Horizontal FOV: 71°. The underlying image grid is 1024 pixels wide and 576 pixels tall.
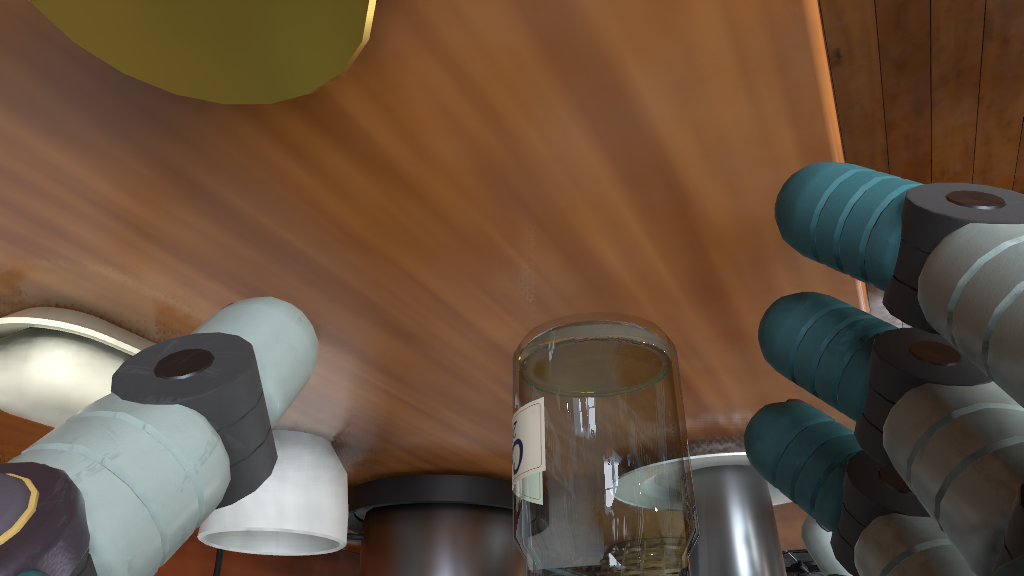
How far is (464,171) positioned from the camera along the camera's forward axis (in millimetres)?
236

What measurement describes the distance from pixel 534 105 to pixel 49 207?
17.8 cm

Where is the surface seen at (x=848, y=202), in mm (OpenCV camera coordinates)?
(77, -20, 163)

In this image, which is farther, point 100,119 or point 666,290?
point 666,290

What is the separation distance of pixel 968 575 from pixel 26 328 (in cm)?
36.3

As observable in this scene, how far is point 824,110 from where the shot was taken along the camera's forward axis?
0.212m

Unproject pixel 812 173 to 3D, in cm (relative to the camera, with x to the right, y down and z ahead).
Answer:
(7.4, -2.8, 17.5)

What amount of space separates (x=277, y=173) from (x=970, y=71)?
1581 millimetres

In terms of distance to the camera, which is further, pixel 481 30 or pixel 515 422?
pixel 515 422

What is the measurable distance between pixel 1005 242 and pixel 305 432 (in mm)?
423

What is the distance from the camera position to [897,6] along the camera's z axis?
127.6cm

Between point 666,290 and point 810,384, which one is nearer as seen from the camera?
point 810,384

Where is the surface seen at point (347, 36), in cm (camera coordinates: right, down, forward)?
(-3.8, -5.8, 16.5)

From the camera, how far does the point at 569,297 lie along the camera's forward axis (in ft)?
1.019

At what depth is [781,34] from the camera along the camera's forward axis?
7.36 inches

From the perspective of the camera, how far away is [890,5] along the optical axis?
127.4cm

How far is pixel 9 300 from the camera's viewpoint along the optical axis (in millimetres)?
313

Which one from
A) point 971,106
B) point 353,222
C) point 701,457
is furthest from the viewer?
point 971,106

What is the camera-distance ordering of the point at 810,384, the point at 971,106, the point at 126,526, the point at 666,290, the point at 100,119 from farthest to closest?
1. the point at 971,106
2. the point at 666,290
3. the point at 100,119
4. the point at 810,384
5. the point at 126,526

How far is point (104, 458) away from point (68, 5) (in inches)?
3.92

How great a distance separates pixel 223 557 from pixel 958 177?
1760 mm

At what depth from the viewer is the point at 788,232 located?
179 mm

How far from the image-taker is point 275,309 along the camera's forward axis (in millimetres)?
193
